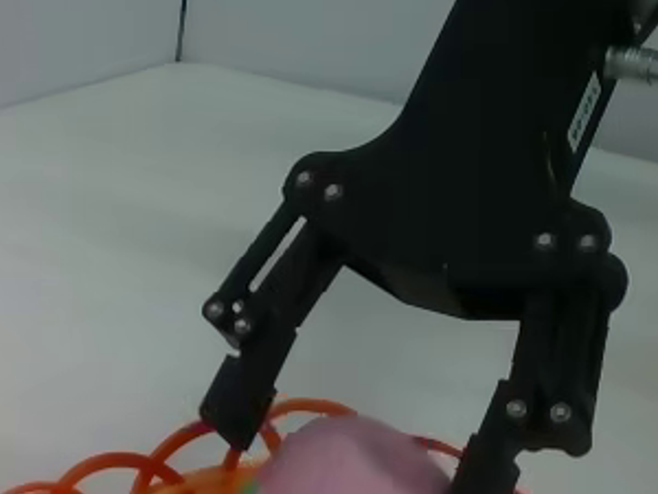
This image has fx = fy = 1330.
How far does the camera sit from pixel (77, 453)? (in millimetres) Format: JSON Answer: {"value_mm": 457}
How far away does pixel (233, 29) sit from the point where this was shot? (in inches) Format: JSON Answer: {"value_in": 40.9}
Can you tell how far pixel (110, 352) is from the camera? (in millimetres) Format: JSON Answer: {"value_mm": 533}
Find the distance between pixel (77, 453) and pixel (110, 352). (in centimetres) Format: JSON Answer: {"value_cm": 8.1}
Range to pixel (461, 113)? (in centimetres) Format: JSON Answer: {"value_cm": 31.3}
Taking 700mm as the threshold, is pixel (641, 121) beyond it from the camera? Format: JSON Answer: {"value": true}
